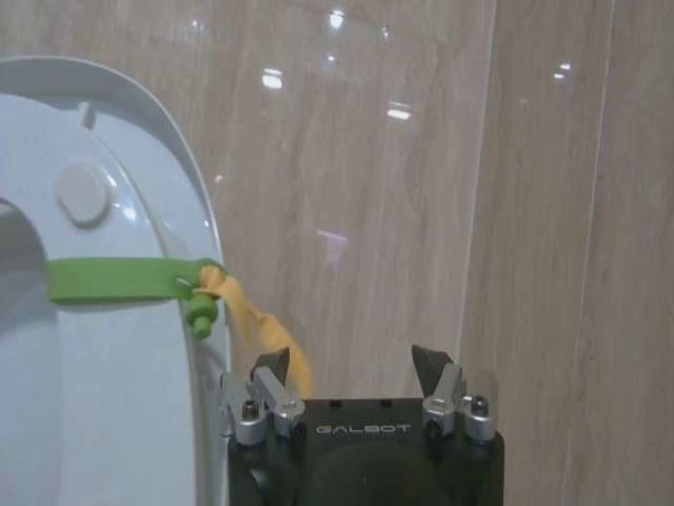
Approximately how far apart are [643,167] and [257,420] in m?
0.35

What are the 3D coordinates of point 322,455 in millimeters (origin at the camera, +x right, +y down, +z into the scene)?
(-5, 51, 116)

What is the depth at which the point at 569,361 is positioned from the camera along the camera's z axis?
1.106 ft

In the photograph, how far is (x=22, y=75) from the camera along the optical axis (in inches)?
11.49

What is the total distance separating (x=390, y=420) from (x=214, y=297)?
0.471 ft

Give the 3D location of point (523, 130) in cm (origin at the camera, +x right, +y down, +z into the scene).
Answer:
(25.3, -13.0, 45.9)

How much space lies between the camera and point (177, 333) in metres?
0.23

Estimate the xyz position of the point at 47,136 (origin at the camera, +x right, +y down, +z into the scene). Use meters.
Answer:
(-0.216, -0.067, 0.252)

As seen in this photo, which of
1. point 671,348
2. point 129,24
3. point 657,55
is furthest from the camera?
point 129,24

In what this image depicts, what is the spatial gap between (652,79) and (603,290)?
140 millimetres

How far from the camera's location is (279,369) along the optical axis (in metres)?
0.18

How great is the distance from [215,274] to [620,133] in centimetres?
36.6

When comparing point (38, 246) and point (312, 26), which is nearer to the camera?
point (38, 246)

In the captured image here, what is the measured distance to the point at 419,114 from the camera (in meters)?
0.57

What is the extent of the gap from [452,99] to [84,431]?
57.4cm

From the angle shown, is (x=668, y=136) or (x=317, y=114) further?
(x=317, y=114)

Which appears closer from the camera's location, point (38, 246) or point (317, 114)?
point (38, 246)

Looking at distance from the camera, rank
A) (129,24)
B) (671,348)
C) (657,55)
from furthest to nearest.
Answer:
(129,24), (657,55), (671,348)

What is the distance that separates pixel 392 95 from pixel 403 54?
5.5 centimetres

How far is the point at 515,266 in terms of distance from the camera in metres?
0.44

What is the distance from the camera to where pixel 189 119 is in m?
0.54

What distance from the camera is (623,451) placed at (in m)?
0.27

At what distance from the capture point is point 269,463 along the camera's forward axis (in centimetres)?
11.2
